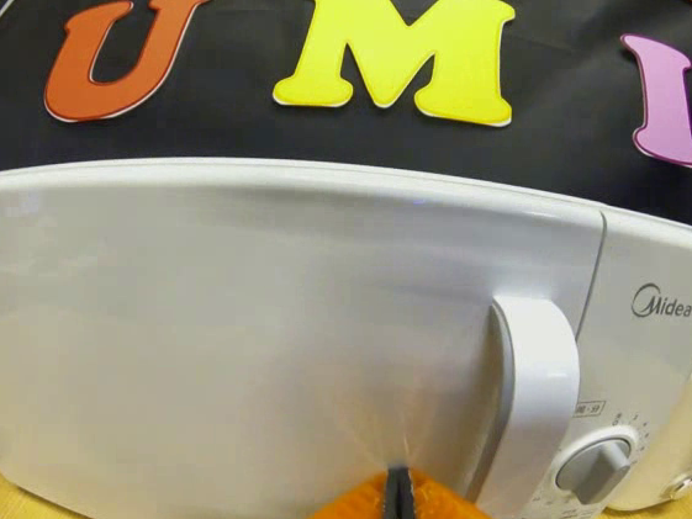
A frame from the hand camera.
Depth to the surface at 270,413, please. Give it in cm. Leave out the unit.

12.3

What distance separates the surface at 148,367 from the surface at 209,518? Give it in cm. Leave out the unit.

10.2

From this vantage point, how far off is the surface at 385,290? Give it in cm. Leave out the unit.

10.9

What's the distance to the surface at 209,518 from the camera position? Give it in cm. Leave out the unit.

14.6

